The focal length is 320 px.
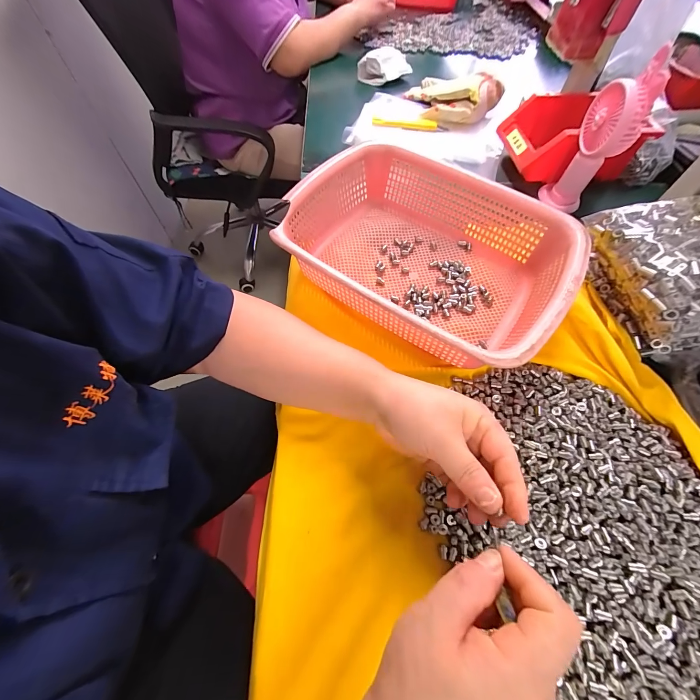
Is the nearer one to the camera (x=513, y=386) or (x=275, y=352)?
(x=275, y=352)

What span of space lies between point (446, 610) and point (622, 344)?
1.059ft

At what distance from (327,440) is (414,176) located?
1.110 feet

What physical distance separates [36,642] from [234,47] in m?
1.048

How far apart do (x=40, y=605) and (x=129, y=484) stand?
0.068 meters

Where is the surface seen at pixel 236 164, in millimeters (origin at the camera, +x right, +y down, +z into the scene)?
(-351, -573, 974)

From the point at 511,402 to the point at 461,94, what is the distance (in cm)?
53.2

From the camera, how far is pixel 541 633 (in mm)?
142

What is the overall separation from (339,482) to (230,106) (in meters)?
1.035

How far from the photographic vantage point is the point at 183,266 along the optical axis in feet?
0.879

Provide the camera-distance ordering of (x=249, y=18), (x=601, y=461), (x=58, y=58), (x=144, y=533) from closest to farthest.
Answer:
(x=144, y=533)
(x=601, y=461)
(x=249, y=18)
(x=58, y=58)

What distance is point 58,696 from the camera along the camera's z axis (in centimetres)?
16.6

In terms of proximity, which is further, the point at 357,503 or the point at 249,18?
the point at 249,18

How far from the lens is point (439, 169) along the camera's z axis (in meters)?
0.383

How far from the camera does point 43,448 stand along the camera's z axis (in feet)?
0.582

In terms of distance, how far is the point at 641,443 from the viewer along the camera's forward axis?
0.941ft

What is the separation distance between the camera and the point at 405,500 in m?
0.273

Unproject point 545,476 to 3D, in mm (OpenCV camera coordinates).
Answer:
(169, 109, 274)

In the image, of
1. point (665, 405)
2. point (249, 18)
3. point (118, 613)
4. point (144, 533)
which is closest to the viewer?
point (118, 613)

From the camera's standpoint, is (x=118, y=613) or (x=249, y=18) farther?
(x=249, y=18)

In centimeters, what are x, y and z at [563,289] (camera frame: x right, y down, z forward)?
(19.6, -5.5, 29.0)

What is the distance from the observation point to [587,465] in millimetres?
271

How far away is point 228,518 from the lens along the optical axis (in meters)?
0.888
